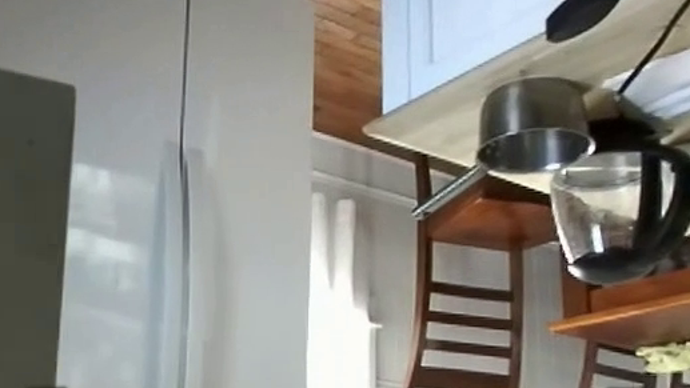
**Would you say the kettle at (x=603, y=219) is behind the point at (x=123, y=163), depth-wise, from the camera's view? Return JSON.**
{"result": false}

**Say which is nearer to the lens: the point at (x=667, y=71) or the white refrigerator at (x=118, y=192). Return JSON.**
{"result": "point at (x=667, y=71)"}

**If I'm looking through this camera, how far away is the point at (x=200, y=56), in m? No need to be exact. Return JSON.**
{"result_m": 2.00}

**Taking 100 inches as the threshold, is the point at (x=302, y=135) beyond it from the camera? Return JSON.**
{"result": false}

